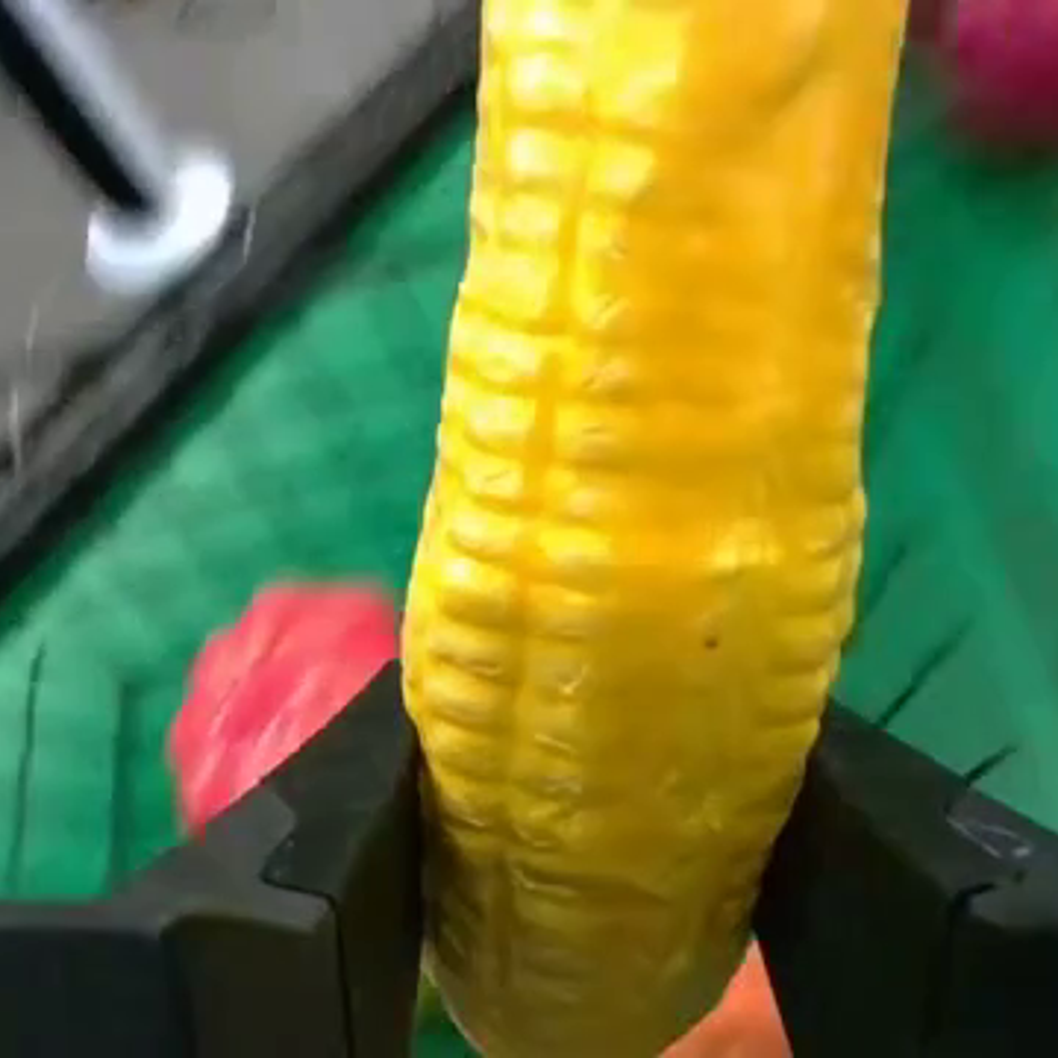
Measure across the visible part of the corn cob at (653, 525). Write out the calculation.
Physical span ≈ 3.6 cm
Opposite edges: (425, 507), (861, 542)
Span in pixels = sqrt((861 - 425)^2 + (542 - 507)^2) = 437 px
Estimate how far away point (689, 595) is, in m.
0.07
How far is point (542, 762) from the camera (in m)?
0.08
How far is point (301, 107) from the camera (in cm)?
192.6
